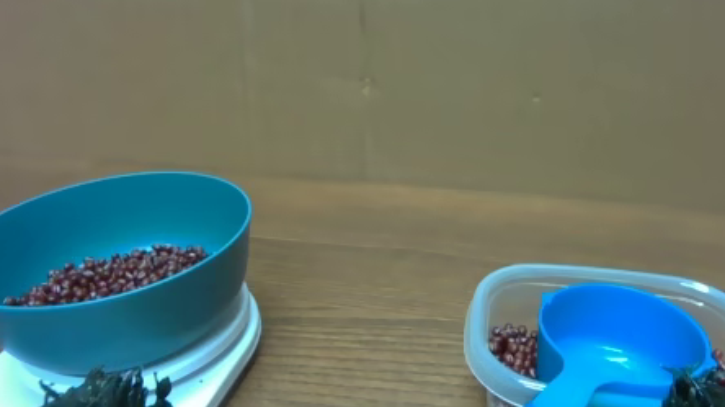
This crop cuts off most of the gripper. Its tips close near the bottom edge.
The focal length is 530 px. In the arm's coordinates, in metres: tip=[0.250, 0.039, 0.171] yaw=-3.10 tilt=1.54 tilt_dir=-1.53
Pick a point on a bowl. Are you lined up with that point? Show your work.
Bowl: at (102, 218)
Going straight down, the gripper lands: below the picture
Gap right in the picture ≈ -0.225 m
Gap up in the picture ≈ 0.272 m
Picture right, in the arm's axes = (cos(yaw), sin(yaw)) = (cos(-3.10), sin(-3.10)) = (-0.999, -0.042)
Picture up, in the arm's axes = (-sin(yaw), cos(yaw)) = (0.042, -0.999)
Move = gap right × picture right + gap up × picture up = -0.225 × (-0.999, -0.042) + 0.272 × (0.042, -0.999) = (0.236, -0.262) m
New position = tip + move = (0.250, 0.039) + (0.236, -0.262) = (0.486, -0.223) m
Length of the move = √(0.236² + (-0.262)²) = 0.353 m
Lined up (within 0.02 m)? 0.353 ≥ 0.02, so no
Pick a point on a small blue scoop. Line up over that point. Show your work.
Small blue scoop: at (616, 334)
Going straight down, the gripper lands: below the picture
Gap right in the picture ≈ 0.128 m
Gap up in the picture ≈ 0.185 m
Picture right, in the arm's axes = (cos(yaw), sin(yaw)) = (cos(-3.10), sin(-3.10)) = (-0.999, -0.042)
Picture up, in the arm's axes = (-sin(yaw), cos(yaw)) = (0.042, -0.999)
Move = gap right × picture right + gap up × picture up = 0.128 × (-0.999, -0.042) + 0.185 × (0.042, -0.999) = (-0.120, -0.190) m
New position = tip + move = (0.250, 0.039) + (-0.120, -0.190) = (0.130, -0.151) m
Length of the move = √((-0.120)² + (-0.190)²) = 0.225 m
Already lined up (within 0.02 m)? 0.225 ≥ 0.02, so no
